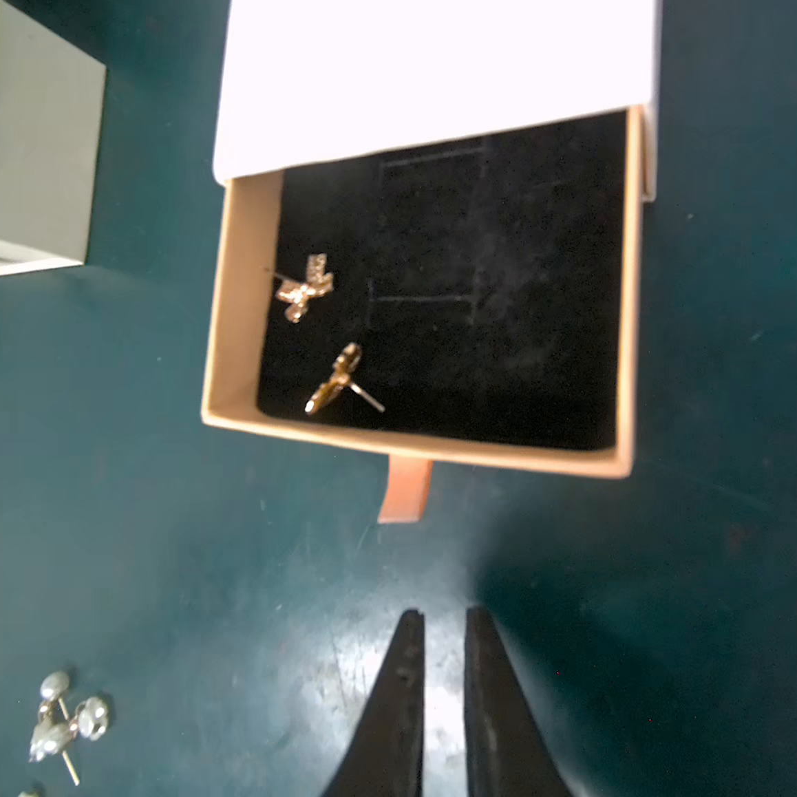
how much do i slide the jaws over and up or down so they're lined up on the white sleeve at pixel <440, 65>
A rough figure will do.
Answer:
left: 0.00 meters / up: 0.10 meters
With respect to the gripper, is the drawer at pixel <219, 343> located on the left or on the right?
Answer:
left
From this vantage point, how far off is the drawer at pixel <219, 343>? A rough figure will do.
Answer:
0.11 meters
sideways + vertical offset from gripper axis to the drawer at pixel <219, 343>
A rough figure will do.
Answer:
left: 0.05 meters / up: 0.05 meters
